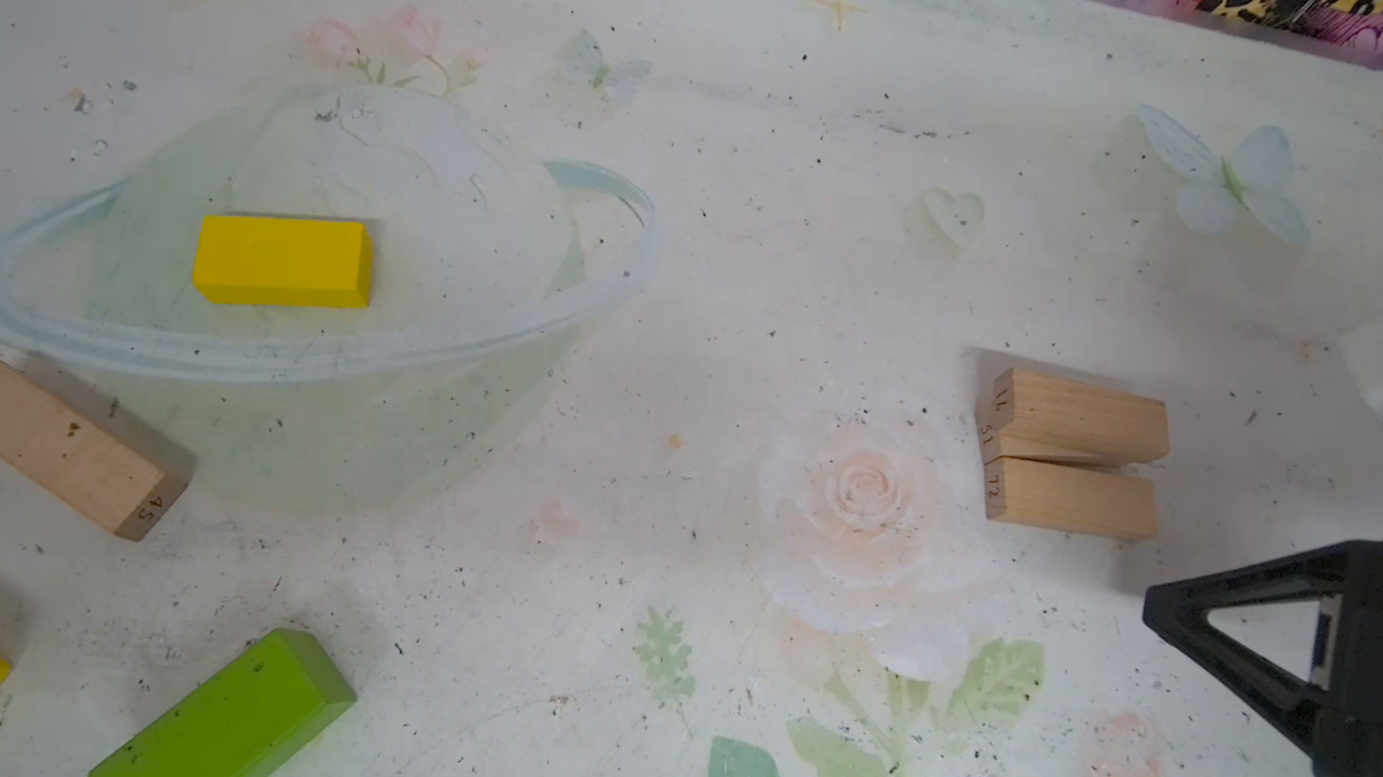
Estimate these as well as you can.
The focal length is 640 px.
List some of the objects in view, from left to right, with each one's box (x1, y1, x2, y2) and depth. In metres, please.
- yellow block: [192, 215, 373, 308], 0.253 m
- wooden block: [978, 370, 1170, 465], 0.274 m
- wooden block: [985, 458, 1158, 540], 0.283 m

